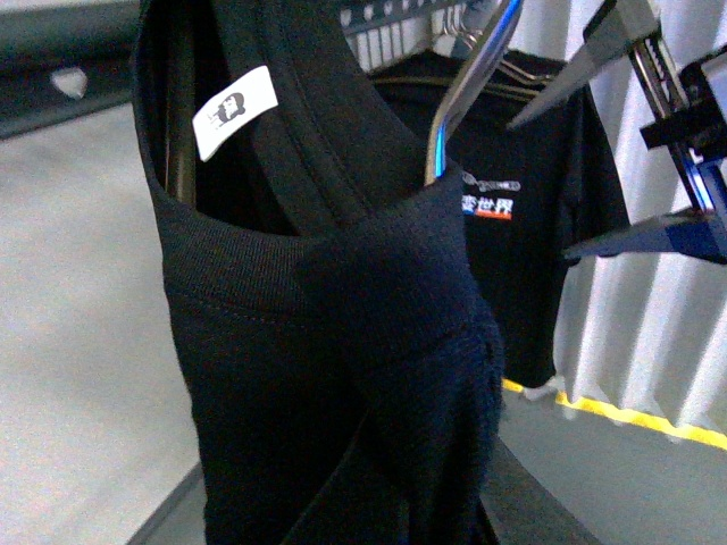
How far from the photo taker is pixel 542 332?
35.74 inches

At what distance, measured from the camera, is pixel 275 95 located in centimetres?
11.0

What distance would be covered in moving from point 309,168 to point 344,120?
0.014m

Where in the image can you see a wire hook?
(466, 92)

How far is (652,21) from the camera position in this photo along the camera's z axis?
22.9 cm

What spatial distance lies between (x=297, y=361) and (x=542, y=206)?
0.802 meters

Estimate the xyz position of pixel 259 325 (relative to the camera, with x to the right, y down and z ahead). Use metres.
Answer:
(-0.022, 0.010, 0.095)

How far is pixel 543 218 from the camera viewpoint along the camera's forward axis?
0.815 meters

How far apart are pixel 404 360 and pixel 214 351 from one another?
0.168 feet

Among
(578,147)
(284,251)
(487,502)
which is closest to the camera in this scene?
(487,502)

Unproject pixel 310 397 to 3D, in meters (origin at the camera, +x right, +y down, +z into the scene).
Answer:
(-0.011, 0.026, 0.098)

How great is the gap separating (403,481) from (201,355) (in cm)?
5.8

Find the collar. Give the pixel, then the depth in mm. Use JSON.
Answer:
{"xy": [215, 266], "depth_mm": 95}

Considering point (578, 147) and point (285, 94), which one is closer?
point (285, 94)

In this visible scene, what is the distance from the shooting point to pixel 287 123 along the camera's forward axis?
0.106 m

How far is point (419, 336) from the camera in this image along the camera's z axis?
0.067m

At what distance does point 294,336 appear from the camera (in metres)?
0.094

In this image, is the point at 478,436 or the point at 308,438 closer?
the point at 478,436

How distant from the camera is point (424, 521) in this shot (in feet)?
0.226
